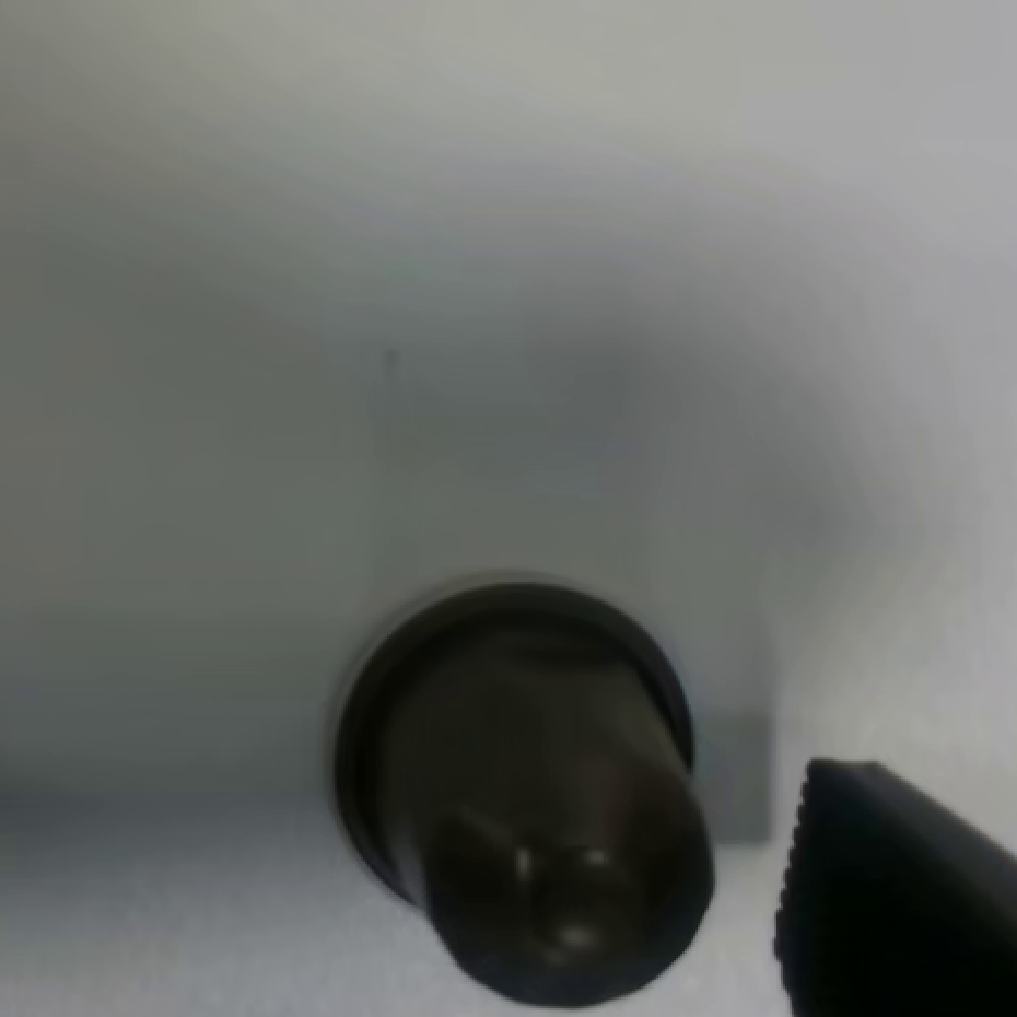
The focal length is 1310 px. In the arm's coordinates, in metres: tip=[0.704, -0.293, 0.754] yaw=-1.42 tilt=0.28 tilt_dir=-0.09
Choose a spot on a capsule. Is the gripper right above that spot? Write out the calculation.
Capsule: pixel (528, 797)
Going straight down, the gripper lands at: (361, 846)
Gap right in the image: about 0.010 m
Gap up in the image: about 0.013 m
Image right, in the arm's axes = (cos(yaw), sin(yaw)) = (cos(-1.42), sin(-1.42)) = (0.150, -0.989)
Image up, in the arm's axes = (-sin(yaw), cos(yaw)) = (0.989, 0.150)
Move = gap right * image right + gap up * image up = 0.010 * (0.150, -0.989) + 0.013 * (0.989, 0.150) = (0.014, -0.008) m
Goal = tip + move = (0.704, -0.293) + (0.014, -0.008) = (0.718, -0.301) m
Length of the move = sqrt(0.014^2 + (-0.008)^2) = 0.016 m
Lined up (within 0.02 m)? 0.016 < 0.02, so yes
